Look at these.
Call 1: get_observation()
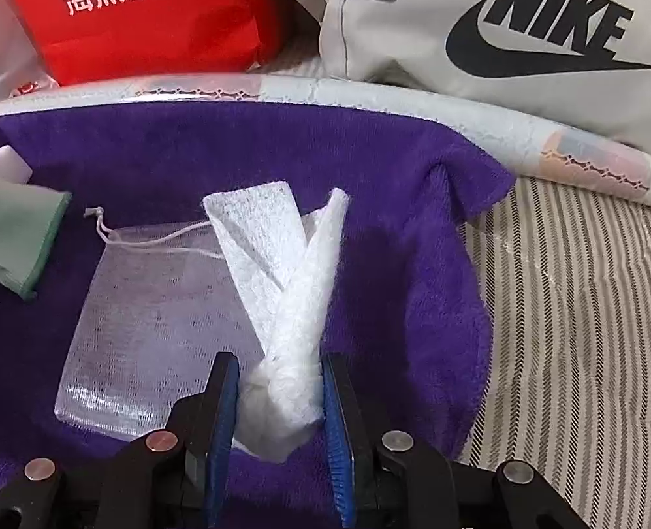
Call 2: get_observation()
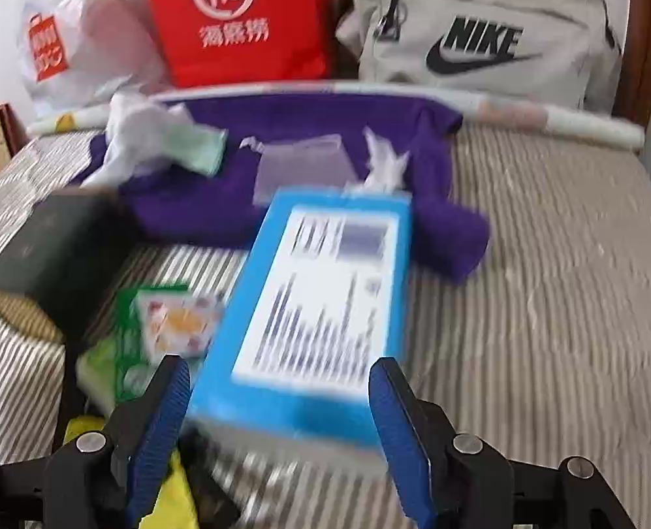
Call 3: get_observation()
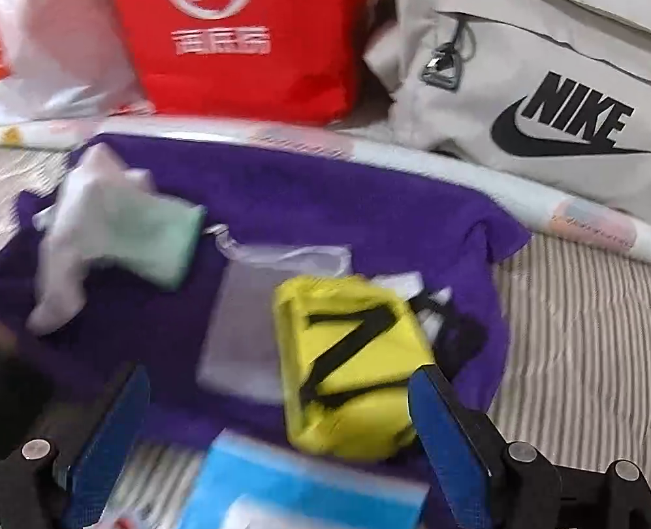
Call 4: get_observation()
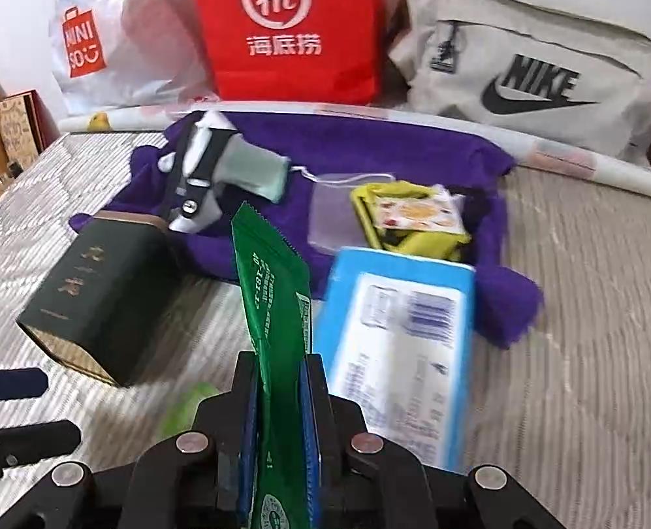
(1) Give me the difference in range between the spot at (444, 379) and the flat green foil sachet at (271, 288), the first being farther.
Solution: approx. 2.8 inches
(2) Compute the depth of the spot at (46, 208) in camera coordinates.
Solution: approx. 16.2 inches
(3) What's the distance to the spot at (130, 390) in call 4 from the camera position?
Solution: approx. 10.2 inches
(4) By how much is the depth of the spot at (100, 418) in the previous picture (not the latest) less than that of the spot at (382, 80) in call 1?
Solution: 6.0 inches
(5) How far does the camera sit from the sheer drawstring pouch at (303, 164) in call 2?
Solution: approx. 14.2 inches
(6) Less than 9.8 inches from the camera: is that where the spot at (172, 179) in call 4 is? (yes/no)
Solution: no
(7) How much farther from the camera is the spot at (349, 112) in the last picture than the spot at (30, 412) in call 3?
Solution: 9.4 inches
